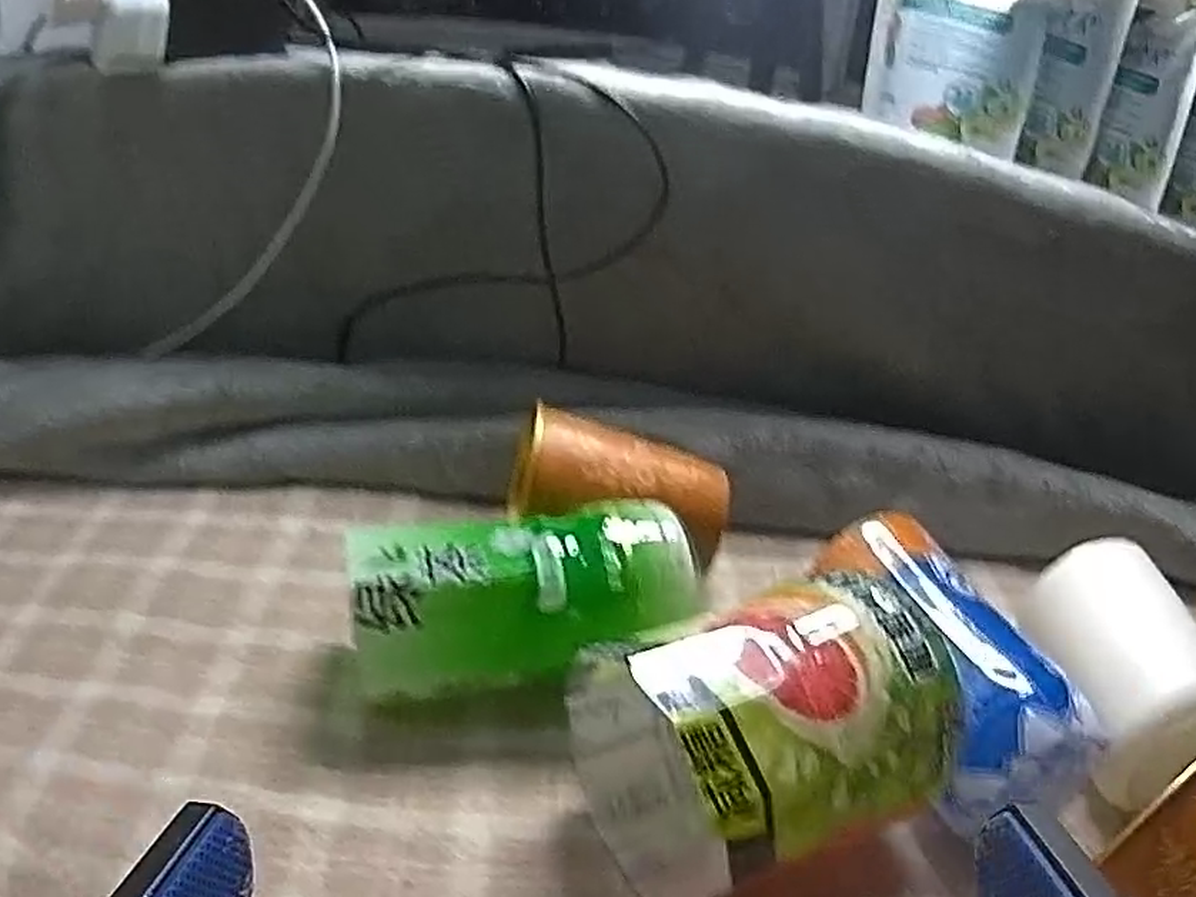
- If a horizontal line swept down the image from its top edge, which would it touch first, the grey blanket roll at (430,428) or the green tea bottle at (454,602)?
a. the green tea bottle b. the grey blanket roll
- b
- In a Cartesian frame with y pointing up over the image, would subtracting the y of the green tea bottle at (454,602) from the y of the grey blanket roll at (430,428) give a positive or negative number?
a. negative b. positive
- b
